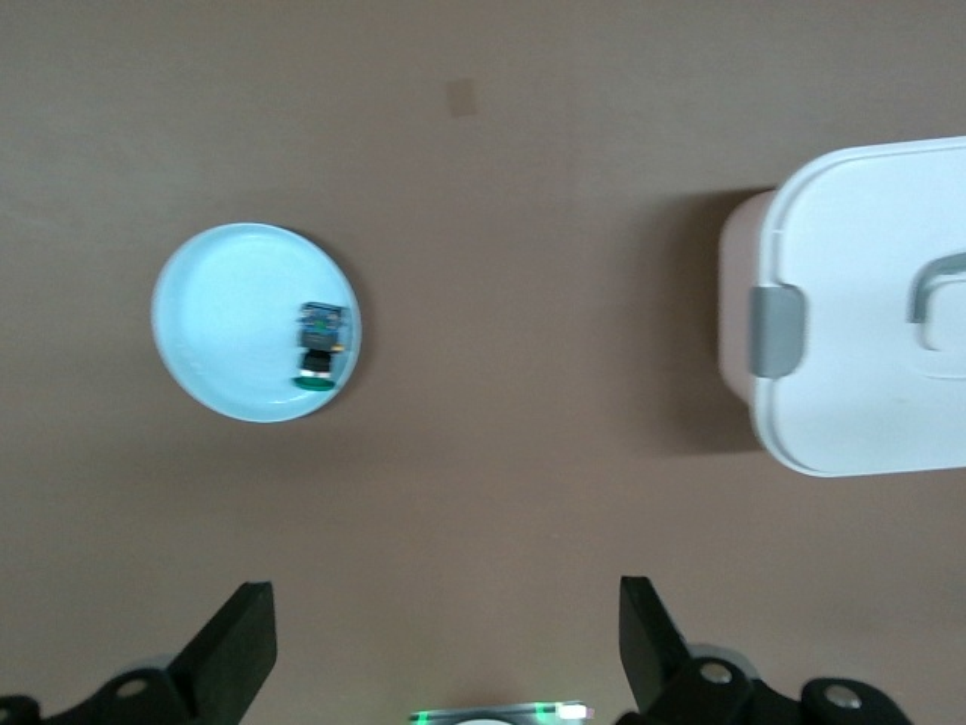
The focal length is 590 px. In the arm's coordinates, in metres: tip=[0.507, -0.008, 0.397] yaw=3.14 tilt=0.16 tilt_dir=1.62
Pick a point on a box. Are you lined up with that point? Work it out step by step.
Box: pixel (861, 302)
Spot straight below the gripper: (472, 327)
Offset right in the picture ≈ 0.272 m
Offset up in the picture ≈ 0.040 m
Picture right, in the arm's axes = (cos(yaw), sin(yaw)) = (cos(3.14), sin(3.14)) = (-1.000, 0.002)
Picture up, in the arm's axes = (-sin(yaw), cos(yaw)) = (-0.002, -1.000)
Move = offset right × picture right + offset up × picture up = 0.272 × (-1.000, 0.002) + 0.040 × (-0.002, -1.000) = (-0.272, -0.039) m
Goal = tip + move = (0.507, -0.008) + (-0.272, -0.039) = (0.235, -0.047) m
Distance to move = √((-0.272)² + (-0.039)²) = 0.275 m
Lined up (within 0.02 m)? 0.275 ≥ 0.02, so no
